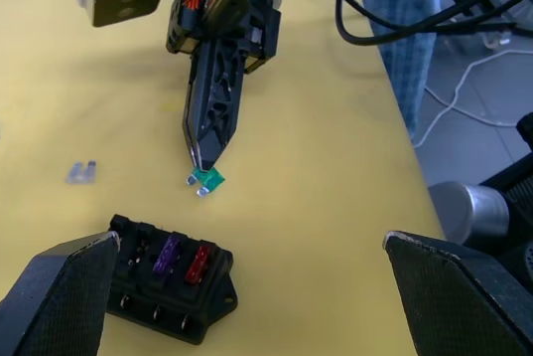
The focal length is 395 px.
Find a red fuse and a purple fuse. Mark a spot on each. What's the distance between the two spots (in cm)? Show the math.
Red fuse: pixel (198, 263), depth ≈ 18.7 cm
Purple fuse: pixel (168, 256), depth ≈ 18.9 cm
Difference in the image plane ≈ 1.5 cm
Depth difference = 18.9 - 18.7 = 0.2 cm
Distance = √(difference in the image plane² + depth difference²) = √(1.5² + 0.2²) = 1.5 cm
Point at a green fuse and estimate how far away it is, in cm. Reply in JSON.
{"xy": [211, 180], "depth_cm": 24.0}
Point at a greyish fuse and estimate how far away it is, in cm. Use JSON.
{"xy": [81, 172], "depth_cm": 26.1}
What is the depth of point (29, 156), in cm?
27.7
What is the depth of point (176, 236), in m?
0.197
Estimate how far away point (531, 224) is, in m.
0.381
